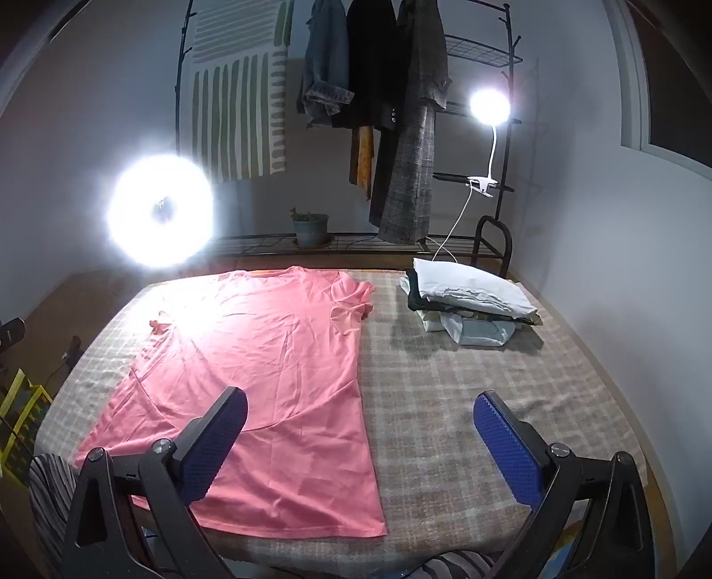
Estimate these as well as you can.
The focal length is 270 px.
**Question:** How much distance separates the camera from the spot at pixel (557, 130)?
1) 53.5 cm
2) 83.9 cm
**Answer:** 2

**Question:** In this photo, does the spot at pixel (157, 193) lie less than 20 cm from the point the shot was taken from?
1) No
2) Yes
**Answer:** 1

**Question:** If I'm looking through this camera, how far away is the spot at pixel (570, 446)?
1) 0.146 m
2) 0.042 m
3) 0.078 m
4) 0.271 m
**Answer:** 4

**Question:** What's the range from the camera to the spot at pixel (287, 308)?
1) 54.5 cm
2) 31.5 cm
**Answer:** 1

